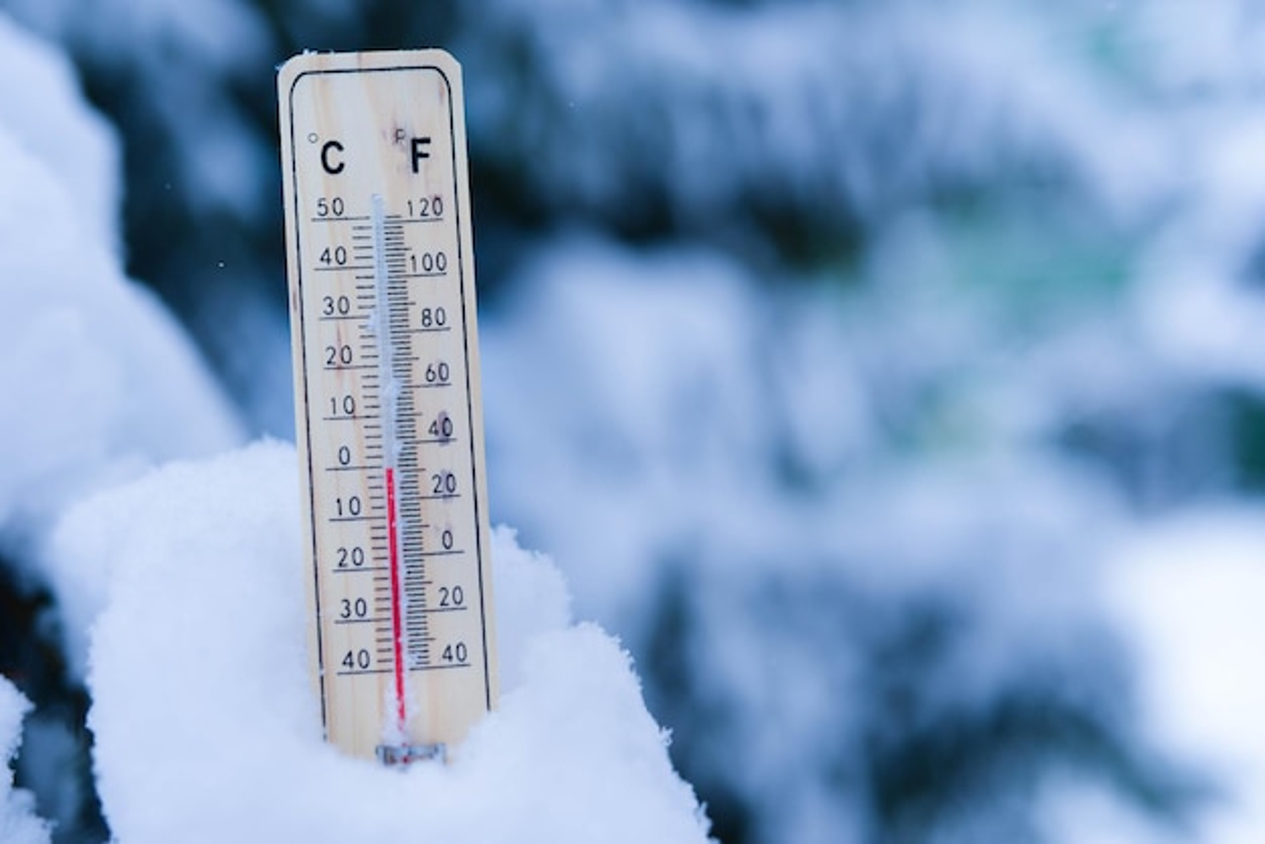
The wooden thermometer at (388, 396) measures 4.6 centimetres across.
Along its longest axis, the wooden thermometer at (388, 396) measures 18.5 centimetres.
